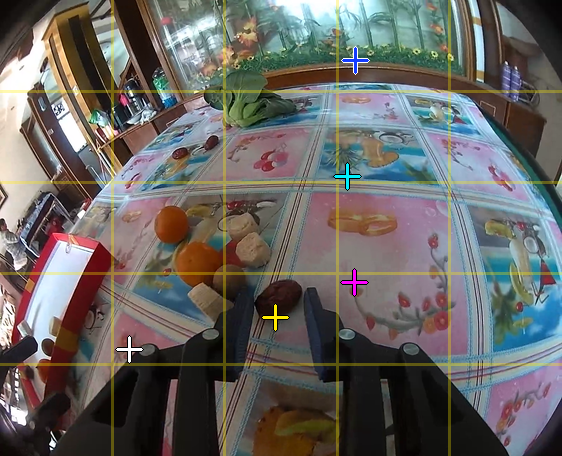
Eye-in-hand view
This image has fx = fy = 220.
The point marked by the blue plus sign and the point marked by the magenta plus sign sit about 1.203 meters from each other.
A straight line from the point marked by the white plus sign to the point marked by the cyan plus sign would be 0.249 meters long.
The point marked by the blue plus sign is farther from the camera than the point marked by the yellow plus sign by 0.658 meters.
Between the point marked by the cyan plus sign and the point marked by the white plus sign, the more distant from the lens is the point marked by the cyan plus sign.
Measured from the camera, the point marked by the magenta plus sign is 0.129 meters away.
